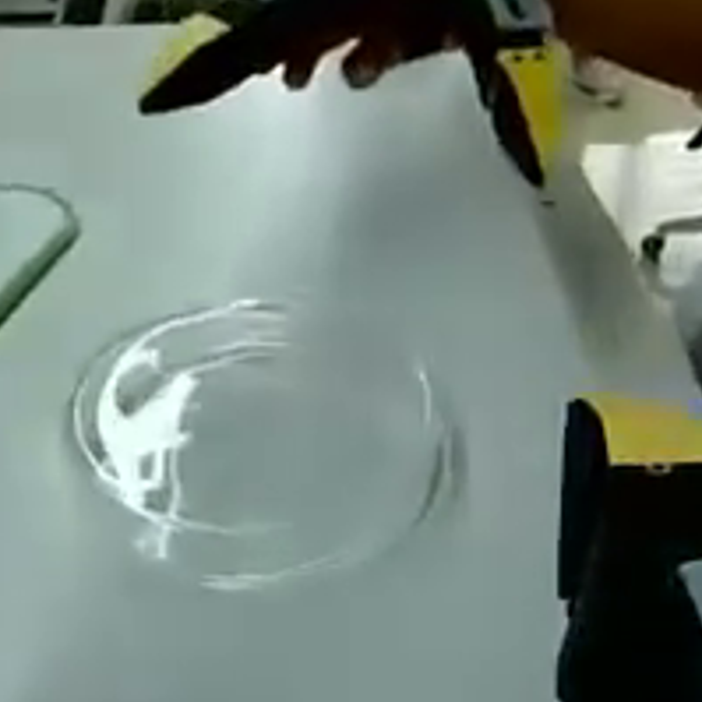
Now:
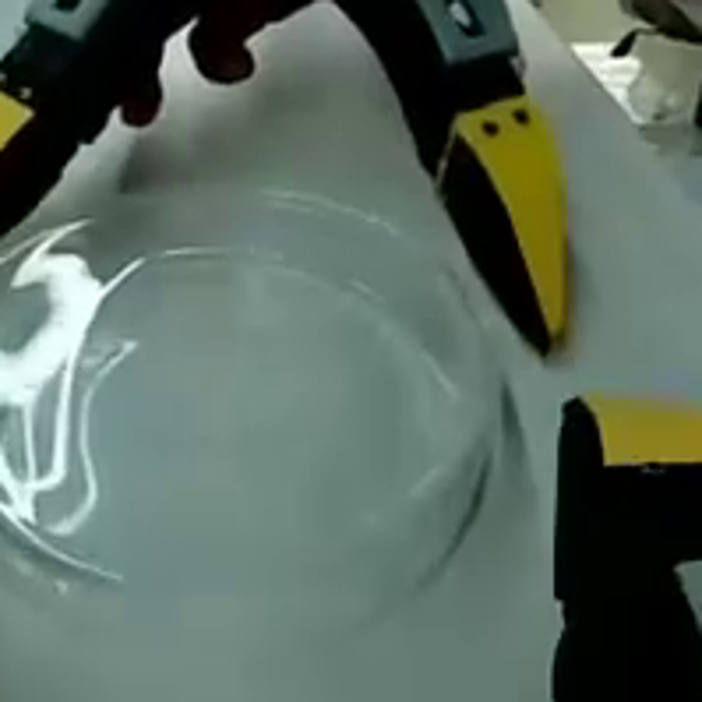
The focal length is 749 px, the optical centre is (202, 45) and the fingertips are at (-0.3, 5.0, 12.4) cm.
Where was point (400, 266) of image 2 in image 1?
[402, 354]
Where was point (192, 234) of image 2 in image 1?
[266, 333]
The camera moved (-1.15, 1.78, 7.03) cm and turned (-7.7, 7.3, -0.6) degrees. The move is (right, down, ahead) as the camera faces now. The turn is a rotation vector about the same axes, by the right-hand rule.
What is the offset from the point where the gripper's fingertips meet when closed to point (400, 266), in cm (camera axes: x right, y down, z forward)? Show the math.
Match in image 1: (402, 354)
Lens distortion: too large to triangulate
Depth ≈ 17.2 cm
Right of the camera ≈ 4.8 cm
Down from the camera ≈ 5.4 cm
Offset = (right, down, depth) - fingertips = (4.8, 5.4, 17.2) - (-0.3, 5.0, 12.4) = (5.1, 0.4, 4.8) cm
Would the fingertips close on that exact spot? no
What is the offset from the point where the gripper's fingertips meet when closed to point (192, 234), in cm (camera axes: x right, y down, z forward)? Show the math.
Match in image 1: (266, 333)
Lens distortion: too large to triangulate
Depth ≈ 18.9 cm
Right of the camera = (x - centre x) · depth / focal length = (192 - 202) · 18.9 / 749 = -0.3 cm
Down from the camera = (y - centre y) · depth / focal length = (234 - 45) · 18.9 / 749 = 4.8 cm
Offset = (right, down, depth) - fingertips = (-0.3, 4.8, 18.9) - (-0.3, 5.0, 12.4) = (0.0, -0.2, 6.5) cm
Would the fingertips close on that exact spot? no
